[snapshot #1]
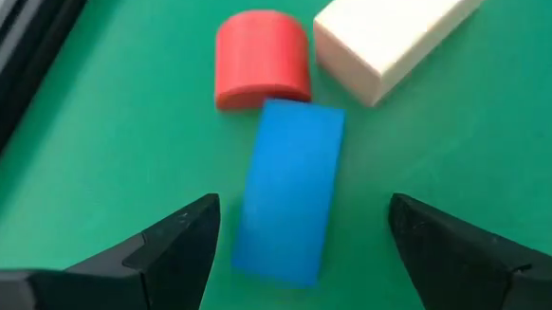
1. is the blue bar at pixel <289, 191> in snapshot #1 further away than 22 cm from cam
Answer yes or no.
no
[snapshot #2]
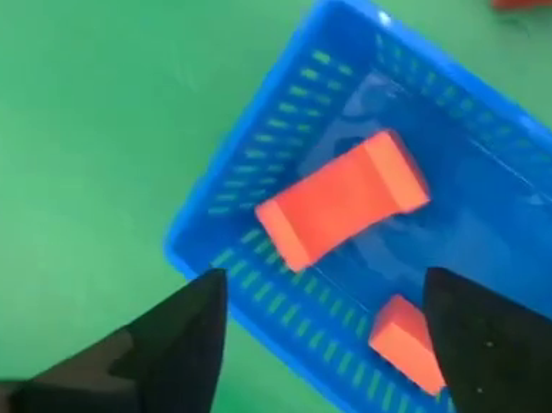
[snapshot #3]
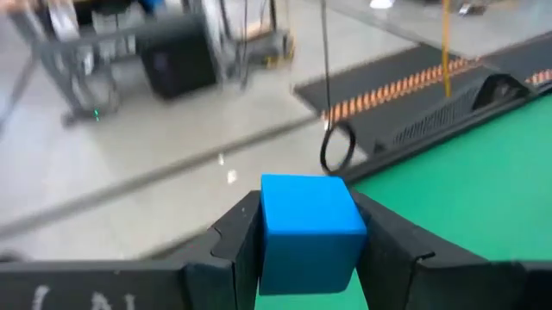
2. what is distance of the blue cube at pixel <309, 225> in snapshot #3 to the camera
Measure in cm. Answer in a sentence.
The depth is 8.0 cm.
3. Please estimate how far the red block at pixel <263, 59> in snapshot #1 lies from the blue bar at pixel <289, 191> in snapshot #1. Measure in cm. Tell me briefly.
approx 4.6 cm
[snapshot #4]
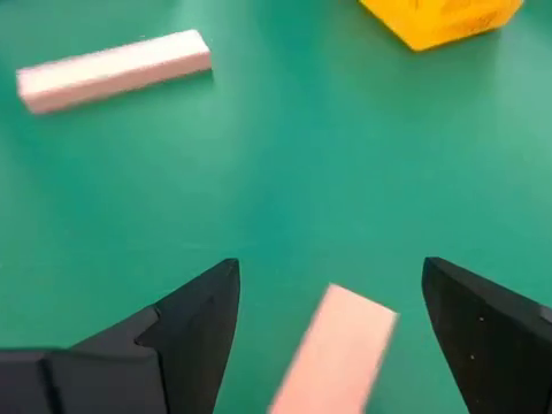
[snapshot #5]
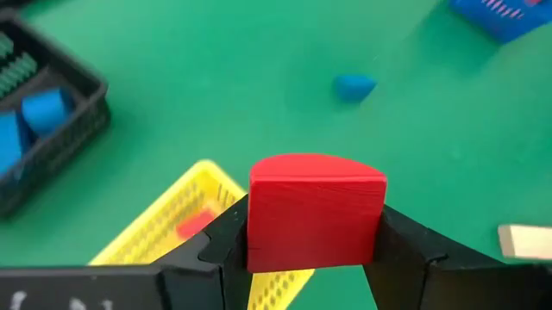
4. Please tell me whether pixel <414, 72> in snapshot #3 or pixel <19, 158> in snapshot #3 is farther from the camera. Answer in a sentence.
Pixel <414, 72> in snapshot #3 lies farther out.
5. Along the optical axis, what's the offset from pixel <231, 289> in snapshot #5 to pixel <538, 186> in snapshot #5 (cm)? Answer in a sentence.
The gap is 23.3 cm.
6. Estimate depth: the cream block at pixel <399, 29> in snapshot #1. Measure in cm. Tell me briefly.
About 8.9 cm from the camera.
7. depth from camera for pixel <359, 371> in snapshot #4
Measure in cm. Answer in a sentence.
The depth is 15.5 cm.
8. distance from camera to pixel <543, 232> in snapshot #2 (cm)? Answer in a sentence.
The depth is 18.0 cm.
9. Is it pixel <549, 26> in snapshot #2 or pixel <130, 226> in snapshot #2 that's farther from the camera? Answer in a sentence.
Pixel <130, 226> in snapshot #2, it's more distant.
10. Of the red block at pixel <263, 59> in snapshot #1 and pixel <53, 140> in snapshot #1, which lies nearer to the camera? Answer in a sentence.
The red block at pixel <263, 59> in snapshot #1 is in front.
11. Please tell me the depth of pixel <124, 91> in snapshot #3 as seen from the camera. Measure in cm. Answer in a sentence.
I'd estimate 239.7 cm.
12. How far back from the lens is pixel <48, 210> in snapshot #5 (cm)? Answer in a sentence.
That's 22.8 cm.
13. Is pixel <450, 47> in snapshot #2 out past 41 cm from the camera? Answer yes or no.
no
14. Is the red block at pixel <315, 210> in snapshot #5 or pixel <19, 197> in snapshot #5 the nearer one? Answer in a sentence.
That's the red block at pixel <315, 210> in snapshot #5.
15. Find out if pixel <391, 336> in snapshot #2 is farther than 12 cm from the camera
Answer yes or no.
yes
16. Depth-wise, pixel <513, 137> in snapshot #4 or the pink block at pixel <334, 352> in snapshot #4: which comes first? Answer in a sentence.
It's the pink block at pixel <334, 352> in snapshot #4.
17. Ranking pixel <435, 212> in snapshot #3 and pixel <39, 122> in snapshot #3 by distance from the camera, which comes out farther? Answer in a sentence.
Pixel <39, 122> in snapshot #3, it's more distant.
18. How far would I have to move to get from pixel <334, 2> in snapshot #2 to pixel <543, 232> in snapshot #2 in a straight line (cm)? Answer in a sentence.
I get 12.1 cm.
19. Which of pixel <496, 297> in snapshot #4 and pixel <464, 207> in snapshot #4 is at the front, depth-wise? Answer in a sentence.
It's pixel <496, 297> in snapshot #4.
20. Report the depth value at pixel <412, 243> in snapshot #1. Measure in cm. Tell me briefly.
Roughly 9.2 cm.
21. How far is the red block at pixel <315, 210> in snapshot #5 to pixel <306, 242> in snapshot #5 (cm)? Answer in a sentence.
The distance is about 1.0 cm.
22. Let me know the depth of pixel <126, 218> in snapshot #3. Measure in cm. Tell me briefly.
138.7 cm or so.
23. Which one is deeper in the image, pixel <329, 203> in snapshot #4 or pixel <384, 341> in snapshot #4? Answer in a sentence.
Pixel <329, 203> in snapshot #4 sits farther back.
